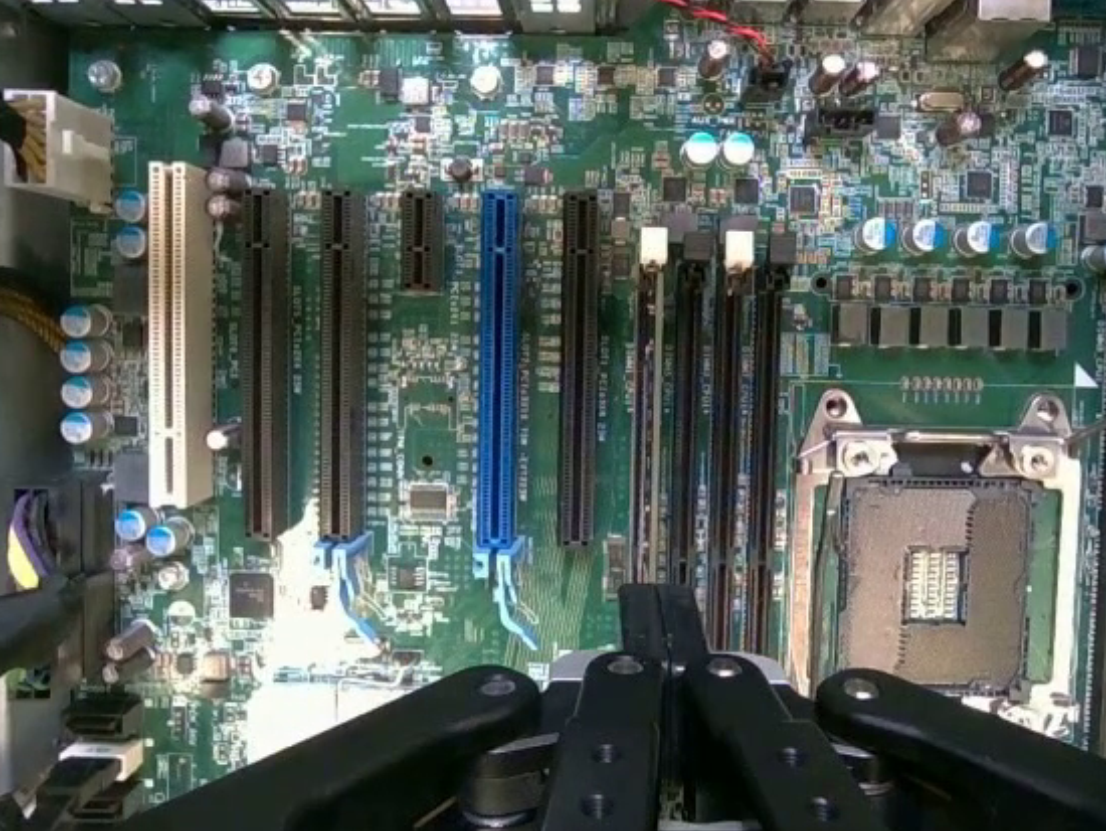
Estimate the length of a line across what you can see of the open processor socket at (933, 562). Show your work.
Real size ~ 7.7 cm
Edge pixels: (790, 560), (1075, 565)
Size in pixels = sqrt((1075 - 790)**2 + (565 - 560)**2) = 285 px
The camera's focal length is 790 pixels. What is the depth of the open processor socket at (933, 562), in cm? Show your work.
Distance = focal length * real size / size in pixels = 790 * 7.7 / 285 = 21.3 cm
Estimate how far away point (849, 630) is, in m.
0.21
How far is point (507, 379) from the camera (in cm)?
20.2
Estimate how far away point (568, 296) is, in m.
0.20
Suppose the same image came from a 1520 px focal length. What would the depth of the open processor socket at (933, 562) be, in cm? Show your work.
Distance = focal length * real size / size in pixels = 1520 * 7.7 / 285 = 41.1 cm
